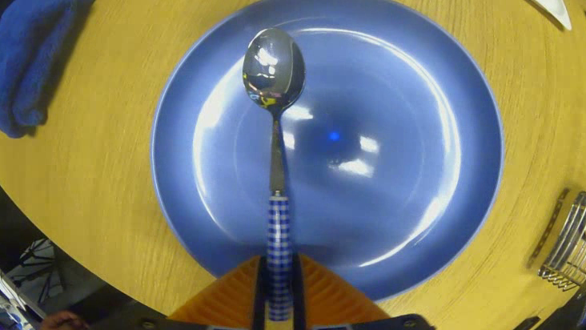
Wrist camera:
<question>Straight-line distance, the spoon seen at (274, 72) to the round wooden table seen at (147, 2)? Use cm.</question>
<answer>15.0 cm</answer>
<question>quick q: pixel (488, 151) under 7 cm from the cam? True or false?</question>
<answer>false</answer>
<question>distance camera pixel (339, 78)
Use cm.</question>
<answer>14.5 cm</answer>
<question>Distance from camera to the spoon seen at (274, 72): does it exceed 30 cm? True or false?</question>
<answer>false</answer>
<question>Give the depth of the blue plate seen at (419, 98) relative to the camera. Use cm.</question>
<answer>14.2 cm</answer>
